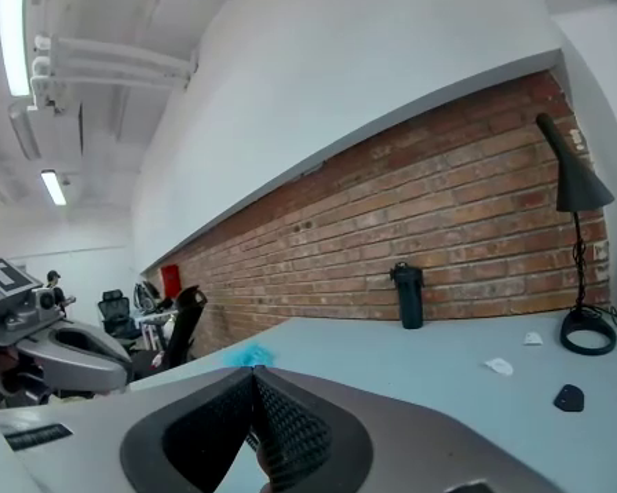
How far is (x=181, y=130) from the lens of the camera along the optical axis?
1557mm

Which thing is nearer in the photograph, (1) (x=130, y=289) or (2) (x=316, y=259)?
(2) (x=316, y=259)

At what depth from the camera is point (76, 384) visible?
0.073 metres

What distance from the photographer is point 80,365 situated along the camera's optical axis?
0.262ft

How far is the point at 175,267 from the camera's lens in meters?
2.087

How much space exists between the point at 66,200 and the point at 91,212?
58.7cm

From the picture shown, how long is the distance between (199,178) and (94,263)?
3.773m

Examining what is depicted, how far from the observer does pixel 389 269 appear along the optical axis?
763 mm

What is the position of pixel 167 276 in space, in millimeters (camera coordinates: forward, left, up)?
(2032, 1607, -327)

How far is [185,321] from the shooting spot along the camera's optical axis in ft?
3.884

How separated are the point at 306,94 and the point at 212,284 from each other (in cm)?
146.9

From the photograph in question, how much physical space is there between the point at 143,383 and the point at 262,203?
100.1cm

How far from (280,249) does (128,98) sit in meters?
2.457

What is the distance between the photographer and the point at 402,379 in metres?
0.390

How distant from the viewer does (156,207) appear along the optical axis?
2.153 metres

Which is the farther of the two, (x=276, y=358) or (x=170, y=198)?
(x=170, y=198)

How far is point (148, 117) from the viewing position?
1.894m

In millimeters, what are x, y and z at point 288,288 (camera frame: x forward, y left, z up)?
(1064, 99, -216)

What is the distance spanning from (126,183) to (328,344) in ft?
14.271

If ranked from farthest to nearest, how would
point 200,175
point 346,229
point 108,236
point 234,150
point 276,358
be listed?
point 108,236 > point 200,175 > point 234,150 > point 346,229 > point 276,358

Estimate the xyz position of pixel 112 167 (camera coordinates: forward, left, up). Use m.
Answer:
(2.334, 3.014, 1.379)

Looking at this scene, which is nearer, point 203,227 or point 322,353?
point 322,353

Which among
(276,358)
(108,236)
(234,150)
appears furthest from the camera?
(108,236)
